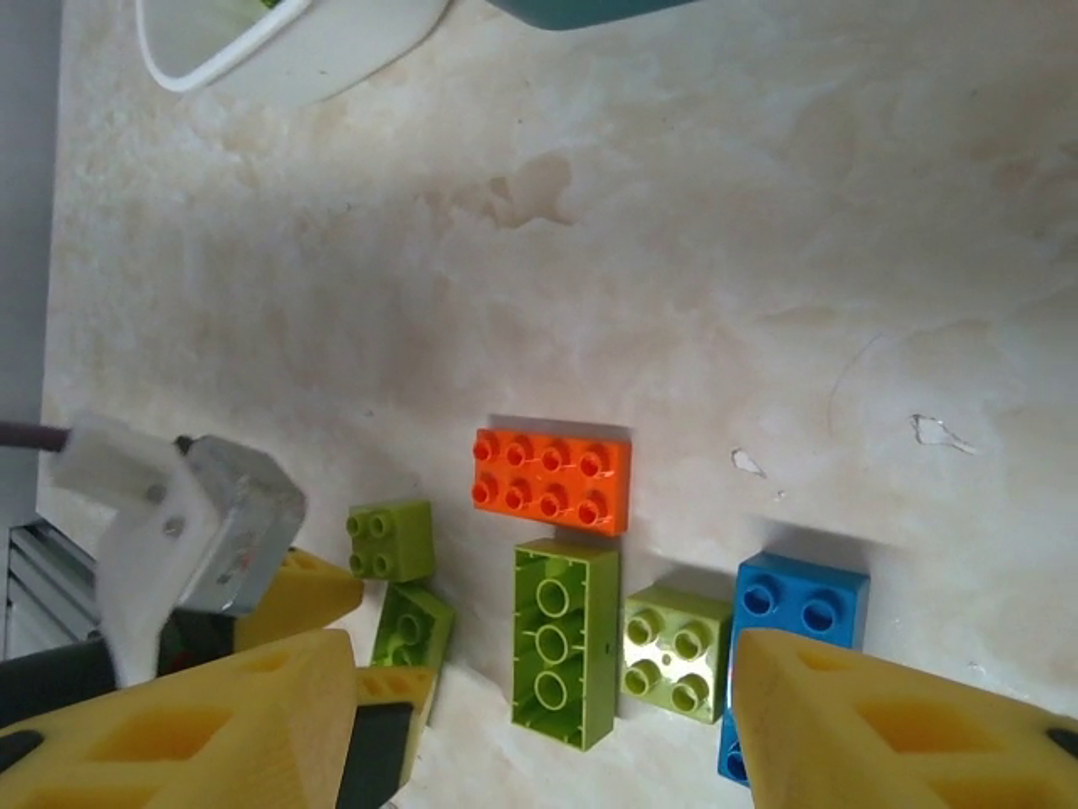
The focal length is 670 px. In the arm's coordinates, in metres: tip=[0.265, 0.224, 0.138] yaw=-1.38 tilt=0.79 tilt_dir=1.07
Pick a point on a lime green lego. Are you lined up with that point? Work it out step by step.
Lime green lego: pixel (416, 619)
Spot straight below the gripper: (808, 536)
Offset right in the image: about -0.153 m
Offset up in the image: about -0.047 m
Image right, in the arm's axes = (cos(yaw), sin(yaw)) = (cos(-1.38), sin(-1.38)) = (0.190, -0.982)
Image up, in the arm's axes = (-sin(yaw), cos(yaw)) = (0.982, 0.190)
Move = offset right * image right + offset up * image up = -0.153 * (0.190, -0.982) + (-0.047) * (0.982, 0.190) = (-0.075, 0.141) m
Goal = tip + move = (0.265, 0.224) + (-0.075, 0.141) = (0.190, 0.365) m
Distance to move = sqrt((-0.075)^2 + 0.141^2) = 0.160 m
Lined up (within 0.02 m)? 0.160 >= 0.02, so no
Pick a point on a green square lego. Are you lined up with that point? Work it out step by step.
Green square lego: pixel (676, 648)
Spot straight below the gripper: (808, 536)
Offset right in the image: about -0.032 m
Offset up in the image: about -0.034 m
Image right, in the arm's axes = (cos(yaw), sin(yaw)) = (cos(-1.38), sin(-1.38)) = (0.190, -0.982)
Image up, in the arm's axes = (-sin(yaw), cos(yaw)) = (0.982, 0.190)
Move = offset right * image right + offset up * image up = -0.032 * (0.190, -0.982) + (-0.034) * (0.982, 0.190) = (-0.039, 0.025) m
Goal = tip + move = (0.265, 0.224) + (-0.039, 0.025) = (0.226, 0.249) m
Distance to move = sqrt((-0.039)^2 + 0.025^2) = 0.046 m
Lined up (within 0.02 m)? 0.046 >= 0.02, so no
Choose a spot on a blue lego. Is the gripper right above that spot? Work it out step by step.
Blue lego: pixel (805, 599)
Spot straight below the gripper: (808, 536)
Offset right in the image: about 0.004 m
Offset up in the image: about -0.014 m
Image right, in the arm's axes = (cos(yaw), sin(yaw)) = (cos(-1.38), sin(-1.38)) = (0.190, -0.982)
Image up, in the arm's axes = (-sin(yaw), cos(yaw)) = (0.982, 0.190)
Move = offset right * image right + offset up * image up = 0.004 * (0.190, -0.982) + (-0.014) * (0.982, 0.190) = (-0.013, -0.007) m
Goal = tip + move = (0.265, 0.224) + (-0.013, -0.007) = (0.252, 0.217) m
Distance to move = sqrt((-0.013)^2 + (-0.007)^2) = 0.015 m
Lined up (within 0.02 m)? 0.015 < 0.02, so yes
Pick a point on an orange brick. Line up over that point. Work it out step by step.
Orange brick: pixel (533, 476)
Spot straight below the gripper: (808, 536)
Offset right in the image: about -0.093 m
Offset up in the image: about 0.015 m
Image right, in the arm's axes = (cos(yaw), sin(yaw)) = (cos(-1.38), sin(-1.38)) = (0.190, -0.982)
Image up, in the arm's axes = (-sin(yaw), cos(yaw)) = (0.982, 0.190)
Move = offset right * image right + offset up * image up = -0.093 * (0.190, -0.982) + 0.015 * (0.982, 0.190) = (-0.003, 0.094) m
Goal = tip + move = (0.265, 0.224) + (-0.003, 0.094) = (0.262, 0.318) m
Distance to move = sqrt((-0.003)^2 + 0.094^2) = 0.094 m
Lined up to begin with (within 0.02 m)? 0.094 >= 0.02, so no
